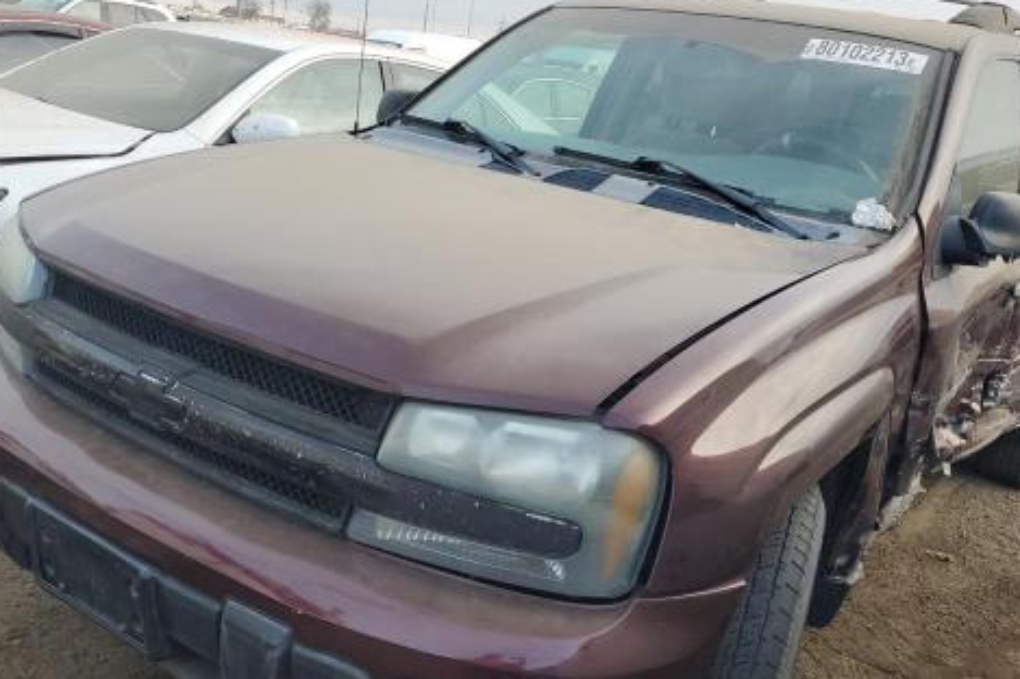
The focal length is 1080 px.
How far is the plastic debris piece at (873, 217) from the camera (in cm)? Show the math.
Edge pixels: (849, 217), (895, 217)
Real span ≈ 10.4 cm
Span in the image = 895 − 849 = 46 px
Distance from the camera = focal length × real span ÷ span in the image = 1080 × 10.4 ÷ 46 = 244.2 cm
